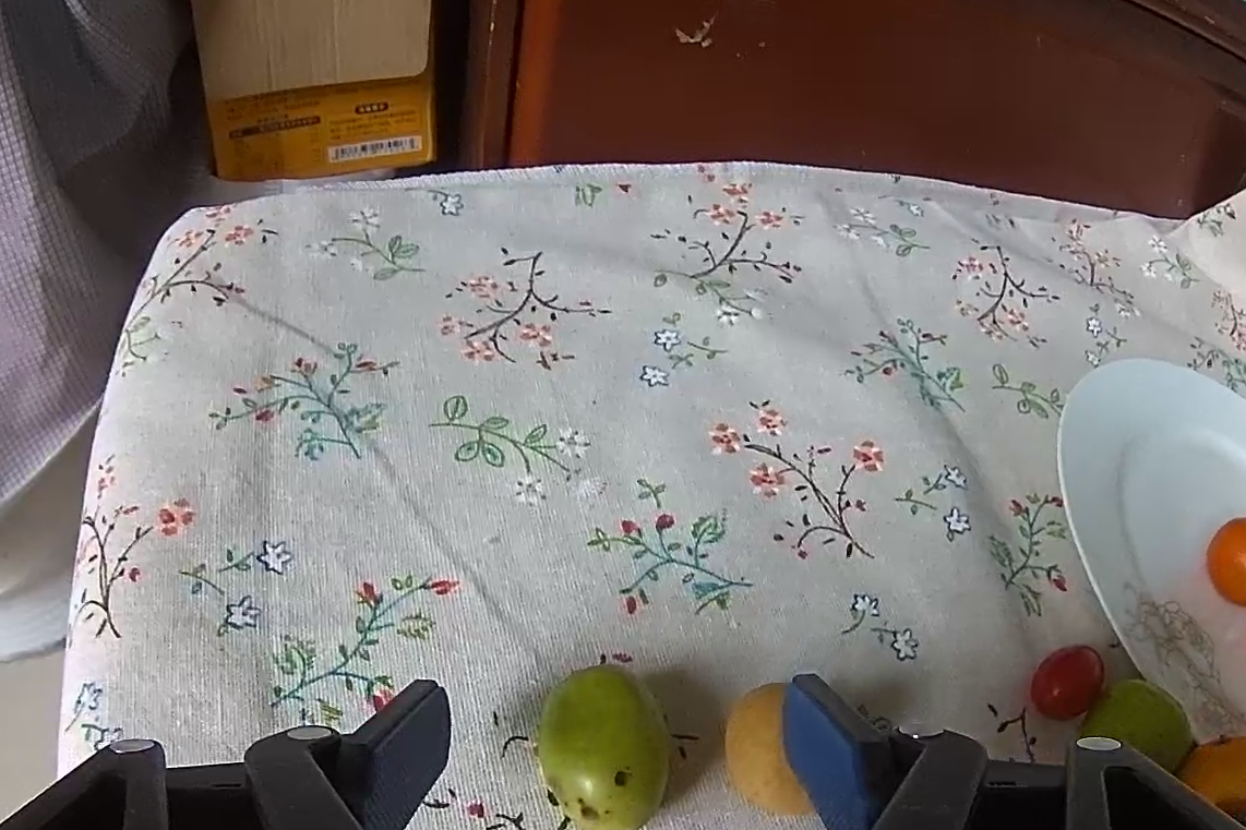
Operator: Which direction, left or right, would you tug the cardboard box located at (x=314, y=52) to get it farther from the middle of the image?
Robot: left
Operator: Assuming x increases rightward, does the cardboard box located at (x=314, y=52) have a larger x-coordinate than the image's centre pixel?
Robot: no
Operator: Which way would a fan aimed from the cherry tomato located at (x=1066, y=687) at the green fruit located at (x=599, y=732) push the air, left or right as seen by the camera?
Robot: left
